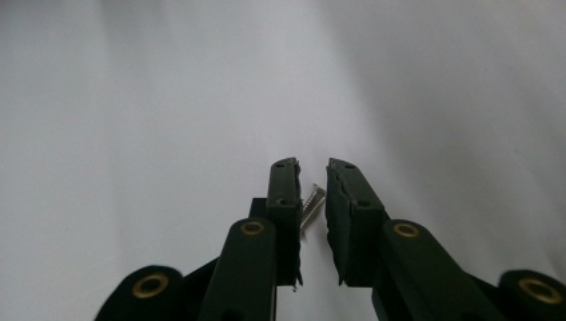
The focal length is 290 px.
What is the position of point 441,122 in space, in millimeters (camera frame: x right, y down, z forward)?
(73, -17, 134)

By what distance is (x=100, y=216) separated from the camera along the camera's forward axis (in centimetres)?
14.6

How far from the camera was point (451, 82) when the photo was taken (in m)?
0.14

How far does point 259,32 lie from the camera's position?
0.17 m

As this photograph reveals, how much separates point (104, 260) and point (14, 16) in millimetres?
189

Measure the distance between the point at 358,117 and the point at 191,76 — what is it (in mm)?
95

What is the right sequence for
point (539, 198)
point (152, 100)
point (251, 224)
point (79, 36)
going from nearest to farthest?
point (251, 224)
point (539, 198)
point (152, 100)
point (79, 36)

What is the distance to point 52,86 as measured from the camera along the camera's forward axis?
0.18 meters

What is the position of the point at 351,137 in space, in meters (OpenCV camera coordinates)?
(0.033, -0.011, 0.138)

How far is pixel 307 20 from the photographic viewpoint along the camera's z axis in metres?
0.16

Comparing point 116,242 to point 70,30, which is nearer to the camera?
point 116,242

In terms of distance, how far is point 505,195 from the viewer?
0.394ft

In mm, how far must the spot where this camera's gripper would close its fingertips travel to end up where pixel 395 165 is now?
47

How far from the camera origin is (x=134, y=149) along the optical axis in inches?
6.10

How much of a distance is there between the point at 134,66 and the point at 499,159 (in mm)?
197

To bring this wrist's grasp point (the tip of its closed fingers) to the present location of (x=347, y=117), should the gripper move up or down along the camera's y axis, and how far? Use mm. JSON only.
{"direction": "up", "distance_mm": 28}

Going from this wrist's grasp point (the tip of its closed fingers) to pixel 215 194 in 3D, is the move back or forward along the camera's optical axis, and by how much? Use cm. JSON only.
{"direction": "forward", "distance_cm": 2.8}

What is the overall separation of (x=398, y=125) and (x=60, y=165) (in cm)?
18.0

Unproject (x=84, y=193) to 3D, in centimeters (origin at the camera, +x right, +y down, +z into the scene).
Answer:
(-10.4, 1.7, 15.2)

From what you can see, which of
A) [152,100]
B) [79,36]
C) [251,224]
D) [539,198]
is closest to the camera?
[251,224]

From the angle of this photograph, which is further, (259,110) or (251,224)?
(259,110)

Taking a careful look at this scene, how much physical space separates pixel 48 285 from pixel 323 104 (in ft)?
0.53

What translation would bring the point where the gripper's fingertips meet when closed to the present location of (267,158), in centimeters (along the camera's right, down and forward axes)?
(-1.6, -0.7, 2.9)

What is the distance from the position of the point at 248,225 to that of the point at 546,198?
0.12 m

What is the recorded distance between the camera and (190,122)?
0.507 ft

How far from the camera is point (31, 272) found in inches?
5.63
